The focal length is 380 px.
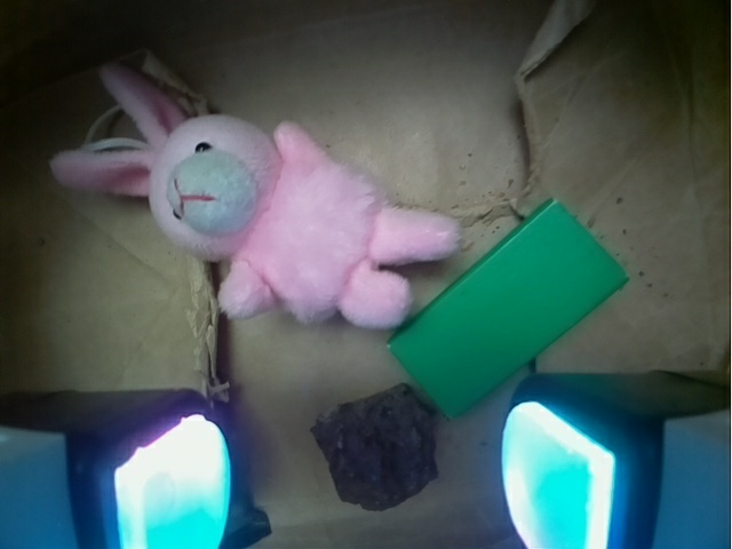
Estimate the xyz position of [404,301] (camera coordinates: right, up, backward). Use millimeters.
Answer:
(14, -5, -93)

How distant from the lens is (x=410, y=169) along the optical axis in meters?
0.12

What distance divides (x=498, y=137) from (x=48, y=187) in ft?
0.51

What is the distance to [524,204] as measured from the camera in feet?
0.36

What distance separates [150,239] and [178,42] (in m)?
0.07

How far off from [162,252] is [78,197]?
0.04m

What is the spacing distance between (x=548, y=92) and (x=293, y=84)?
77 millimetres

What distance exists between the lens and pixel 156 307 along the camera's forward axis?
12.6 cm

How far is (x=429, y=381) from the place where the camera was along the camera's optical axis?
107mm

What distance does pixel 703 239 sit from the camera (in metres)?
0.11

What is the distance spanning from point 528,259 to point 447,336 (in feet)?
0.10

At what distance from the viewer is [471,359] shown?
0.10 meters

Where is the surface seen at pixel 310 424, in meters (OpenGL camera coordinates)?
(-0.012, -0.048, -0.124)

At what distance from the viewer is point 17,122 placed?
12.6 centimetres

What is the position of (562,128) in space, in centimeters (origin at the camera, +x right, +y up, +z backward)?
(6.3, 4.4, -10.7)

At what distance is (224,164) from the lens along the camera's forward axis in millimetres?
84

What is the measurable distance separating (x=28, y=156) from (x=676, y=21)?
224mm

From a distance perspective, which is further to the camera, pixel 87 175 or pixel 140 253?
pixel 140 253

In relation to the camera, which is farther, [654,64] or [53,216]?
[53,216]

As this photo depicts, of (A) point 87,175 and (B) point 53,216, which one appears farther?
(B) point 53,216

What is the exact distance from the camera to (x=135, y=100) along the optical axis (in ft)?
0.32
